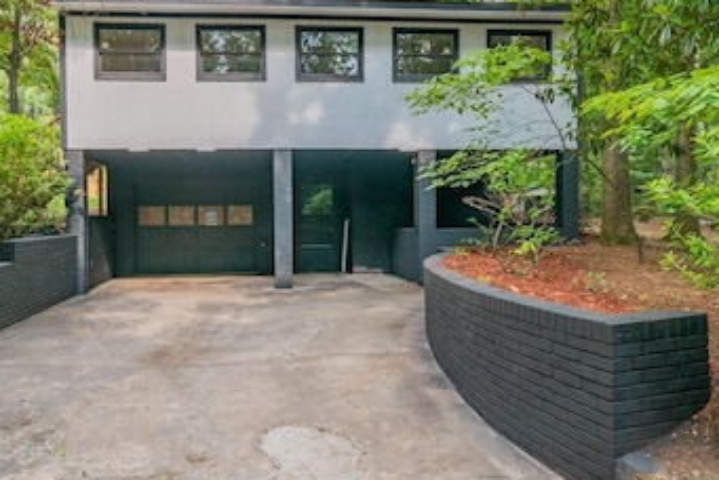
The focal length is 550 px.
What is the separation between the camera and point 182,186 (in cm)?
1236

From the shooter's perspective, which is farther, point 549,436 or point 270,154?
point 270,154

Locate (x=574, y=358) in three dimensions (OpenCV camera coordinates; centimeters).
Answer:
(124, 68, 331)

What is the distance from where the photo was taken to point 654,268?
6689 millimetres

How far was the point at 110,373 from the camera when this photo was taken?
17.1 ft

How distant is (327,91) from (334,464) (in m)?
7.60

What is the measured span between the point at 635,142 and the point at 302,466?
10.0ft

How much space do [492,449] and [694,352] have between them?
1.38 metres

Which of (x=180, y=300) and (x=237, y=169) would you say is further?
(x=237, y=169)

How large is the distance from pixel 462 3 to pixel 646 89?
716cm

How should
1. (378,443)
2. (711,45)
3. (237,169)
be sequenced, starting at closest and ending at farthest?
(378,443) < (711,45) < (237,169)

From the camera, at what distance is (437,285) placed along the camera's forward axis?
222 inches

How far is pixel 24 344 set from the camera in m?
6.14

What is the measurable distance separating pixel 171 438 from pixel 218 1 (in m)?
7.41

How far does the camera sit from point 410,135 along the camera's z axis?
10265 millimetres

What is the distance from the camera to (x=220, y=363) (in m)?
5.61

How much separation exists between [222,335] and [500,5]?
761 cm

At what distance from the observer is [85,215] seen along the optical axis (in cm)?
940

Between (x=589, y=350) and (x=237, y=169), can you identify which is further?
(x=237, y=169)

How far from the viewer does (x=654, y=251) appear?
8.15 m

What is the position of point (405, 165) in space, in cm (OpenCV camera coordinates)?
(101, -174, 1239)

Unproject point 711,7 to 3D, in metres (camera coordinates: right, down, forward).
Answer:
(2.72, -1.83, 4.26)

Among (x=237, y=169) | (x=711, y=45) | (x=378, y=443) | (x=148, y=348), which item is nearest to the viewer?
(x=378, y=443)
